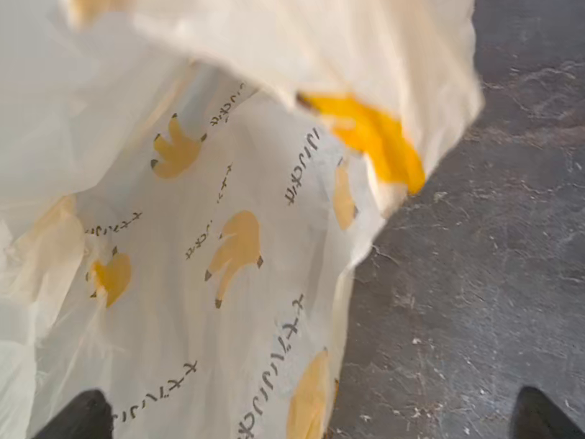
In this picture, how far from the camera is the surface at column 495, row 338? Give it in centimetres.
25.5 centimetres from the camera.
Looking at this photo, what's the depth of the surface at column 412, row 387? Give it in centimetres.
Roughly 27.3 centimetres.
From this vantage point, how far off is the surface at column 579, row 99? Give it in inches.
Its depth is about 10.2 inches.
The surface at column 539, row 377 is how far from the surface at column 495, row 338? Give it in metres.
Looks like 0.025 metres.
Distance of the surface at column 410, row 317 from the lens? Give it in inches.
Estimated at 11.2 inches.
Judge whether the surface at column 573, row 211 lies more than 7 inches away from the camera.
Yes
